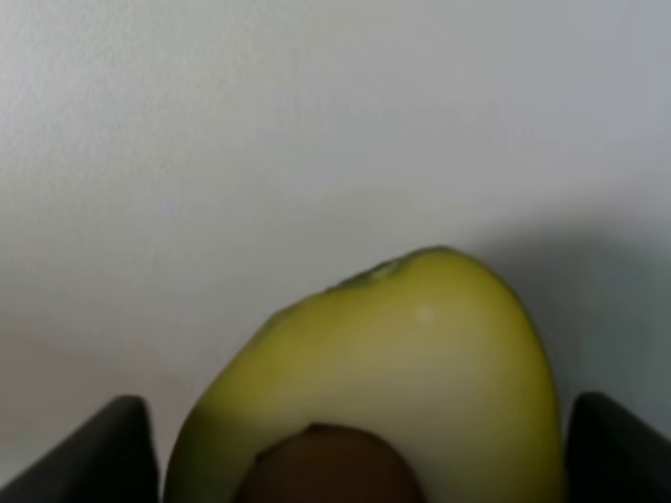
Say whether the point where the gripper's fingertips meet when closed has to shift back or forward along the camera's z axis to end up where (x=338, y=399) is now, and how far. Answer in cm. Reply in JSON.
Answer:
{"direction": "back", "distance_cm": 2.5}

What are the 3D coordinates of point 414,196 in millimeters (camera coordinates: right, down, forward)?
(14, -11, 112)

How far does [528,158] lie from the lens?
0.350ft

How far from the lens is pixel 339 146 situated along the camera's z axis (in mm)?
110

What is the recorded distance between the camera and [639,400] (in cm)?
12.3

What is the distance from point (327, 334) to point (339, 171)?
31 mm

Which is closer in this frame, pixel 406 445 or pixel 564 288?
pixel 406 445

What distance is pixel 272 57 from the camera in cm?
10.5

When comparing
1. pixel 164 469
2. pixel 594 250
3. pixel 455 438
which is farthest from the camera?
pixel 164 469

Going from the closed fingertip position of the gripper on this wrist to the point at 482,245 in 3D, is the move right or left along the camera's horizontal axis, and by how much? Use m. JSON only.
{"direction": "right", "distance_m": 0.022}

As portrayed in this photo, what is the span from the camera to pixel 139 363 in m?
0.135

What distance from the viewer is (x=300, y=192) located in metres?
0.114

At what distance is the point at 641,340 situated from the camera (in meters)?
0.117

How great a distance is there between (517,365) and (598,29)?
0.053m

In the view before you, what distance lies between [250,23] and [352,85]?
0.063 ft

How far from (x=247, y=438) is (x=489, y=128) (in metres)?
0.064

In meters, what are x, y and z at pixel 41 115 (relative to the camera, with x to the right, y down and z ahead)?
(-0.052, -0.025, 0.115)

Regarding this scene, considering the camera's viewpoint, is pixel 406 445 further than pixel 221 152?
No

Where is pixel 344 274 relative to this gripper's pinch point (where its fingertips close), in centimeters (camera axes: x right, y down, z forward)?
(-0.3, -2.7, 0.1)

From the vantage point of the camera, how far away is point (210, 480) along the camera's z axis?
0.101 meters

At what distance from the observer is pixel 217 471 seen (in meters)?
0.100

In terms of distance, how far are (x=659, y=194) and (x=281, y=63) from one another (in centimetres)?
6.7

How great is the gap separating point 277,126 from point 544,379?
0.197ft

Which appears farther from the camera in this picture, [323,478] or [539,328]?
[539,328]

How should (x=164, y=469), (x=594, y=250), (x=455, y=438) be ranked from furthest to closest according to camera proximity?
1. (x=164, y=469)
2. (x=594, y=250)
3. (x=455, y=438)

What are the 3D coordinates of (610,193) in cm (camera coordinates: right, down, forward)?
(4.7, -1.1, 10.7)

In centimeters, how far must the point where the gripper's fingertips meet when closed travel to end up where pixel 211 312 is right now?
3.6
